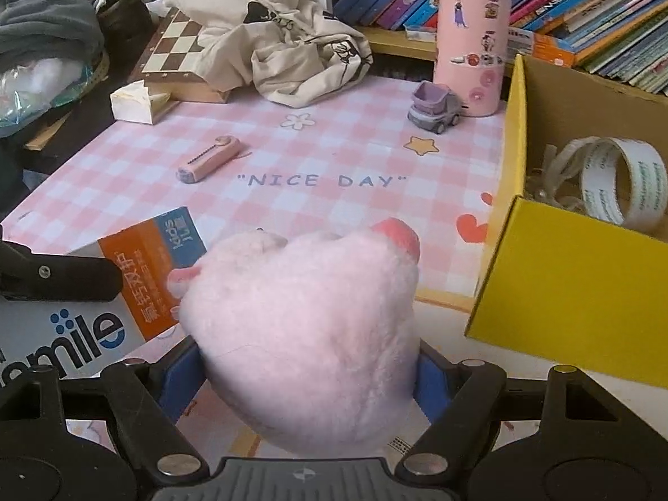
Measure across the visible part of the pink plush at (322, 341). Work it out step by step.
Physical span ≈ 6.2 cm
Edge pixels: (202, 352), (416, 333)
Span in pixels = √((416 − 202)² + (352 − 333)²) = 215 px
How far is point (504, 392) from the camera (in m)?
0.080
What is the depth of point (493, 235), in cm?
24.1
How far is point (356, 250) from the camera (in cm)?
12.1
